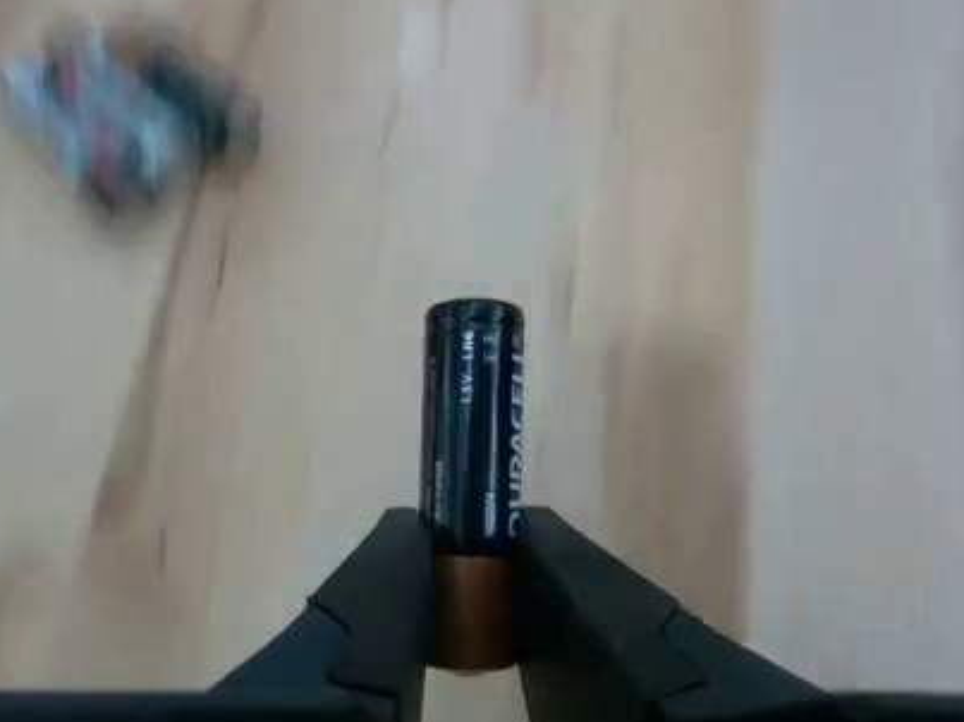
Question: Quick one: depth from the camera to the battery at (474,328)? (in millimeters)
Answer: 101 mm

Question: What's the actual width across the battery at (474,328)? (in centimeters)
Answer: 1.3 cm

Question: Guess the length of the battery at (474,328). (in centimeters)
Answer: 3.3 cm

